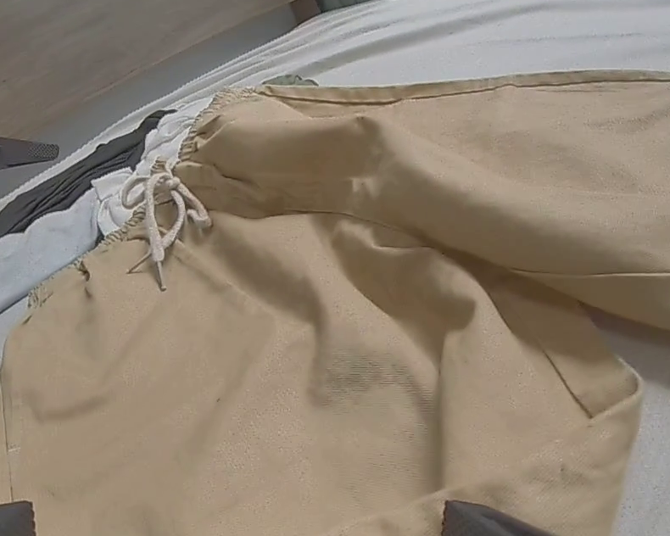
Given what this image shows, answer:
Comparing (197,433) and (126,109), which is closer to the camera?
(197,433)

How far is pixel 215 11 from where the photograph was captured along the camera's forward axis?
3.468ft

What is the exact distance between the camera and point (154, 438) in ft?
0.53

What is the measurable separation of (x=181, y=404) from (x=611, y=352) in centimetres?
16.1

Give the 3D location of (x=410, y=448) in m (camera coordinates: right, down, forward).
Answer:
(0.025, 0.055, 0.130)

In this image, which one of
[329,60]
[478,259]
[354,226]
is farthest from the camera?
[329,60]

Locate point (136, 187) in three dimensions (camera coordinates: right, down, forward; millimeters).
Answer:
(-158, -67, 328)

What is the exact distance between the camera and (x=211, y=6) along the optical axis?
1044 millimetres

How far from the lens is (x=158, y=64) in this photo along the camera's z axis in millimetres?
981

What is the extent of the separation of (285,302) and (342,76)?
423 millimetres

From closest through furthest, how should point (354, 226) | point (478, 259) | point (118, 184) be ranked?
point (478, 259), point (354, 226), point (118, 184)

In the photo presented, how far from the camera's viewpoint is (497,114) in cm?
29.2

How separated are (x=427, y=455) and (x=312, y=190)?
0.508ft

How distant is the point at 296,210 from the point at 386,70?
315 millimetres

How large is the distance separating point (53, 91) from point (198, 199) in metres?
0.77

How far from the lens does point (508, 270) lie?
15.9cm

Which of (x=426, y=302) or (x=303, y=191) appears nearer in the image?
(x=426, y=302)

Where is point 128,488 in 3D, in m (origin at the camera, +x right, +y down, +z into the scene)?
(-0.076, 0.085, 0.142)

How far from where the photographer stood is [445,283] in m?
0.16

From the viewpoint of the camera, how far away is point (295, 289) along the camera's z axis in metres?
0.20

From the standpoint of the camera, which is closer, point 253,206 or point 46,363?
point 46,363

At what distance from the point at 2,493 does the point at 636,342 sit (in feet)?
0.85

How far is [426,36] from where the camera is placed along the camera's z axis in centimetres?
54.8
